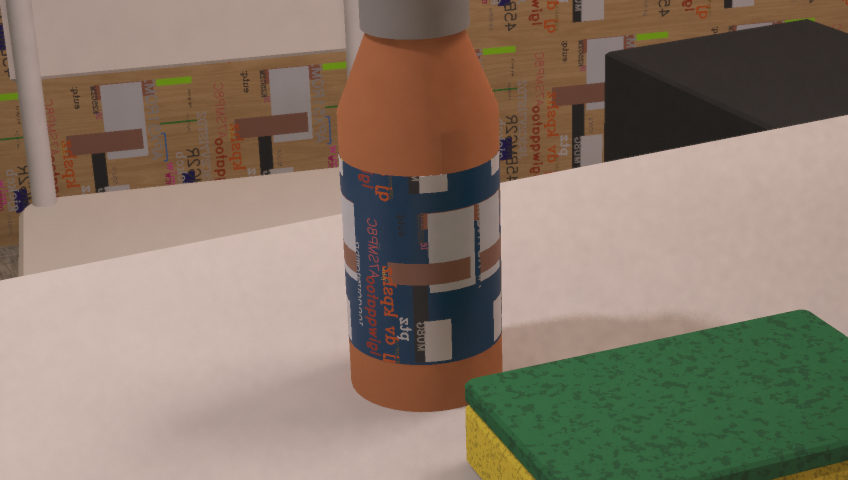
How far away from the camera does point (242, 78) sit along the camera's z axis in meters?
2.966

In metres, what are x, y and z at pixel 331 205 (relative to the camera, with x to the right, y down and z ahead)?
(-0.106, -0.040, 1.848)

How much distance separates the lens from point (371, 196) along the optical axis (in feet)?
1.435

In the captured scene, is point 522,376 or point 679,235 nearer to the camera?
point 522,376

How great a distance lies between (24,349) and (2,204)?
8.311 ft

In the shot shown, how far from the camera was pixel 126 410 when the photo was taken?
0.465 metres

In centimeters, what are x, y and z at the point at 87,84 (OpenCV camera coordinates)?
(-60.7, -28.0, 290.5)

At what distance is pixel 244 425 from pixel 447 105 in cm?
10.8

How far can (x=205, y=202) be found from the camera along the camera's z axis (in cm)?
186.9

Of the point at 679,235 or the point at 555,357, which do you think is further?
the point at 679,235

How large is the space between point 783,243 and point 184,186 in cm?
142.0

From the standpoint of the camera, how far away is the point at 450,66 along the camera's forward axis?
429mm

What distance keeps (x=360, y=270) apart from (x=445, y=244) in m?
0.027

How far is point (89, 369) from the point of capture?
490 mm

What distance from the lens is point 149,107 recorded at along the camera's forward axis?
2.946 m

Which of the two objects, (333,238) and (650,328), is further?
(333,238)

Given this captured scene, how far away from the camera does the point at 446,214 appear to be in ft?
1.431
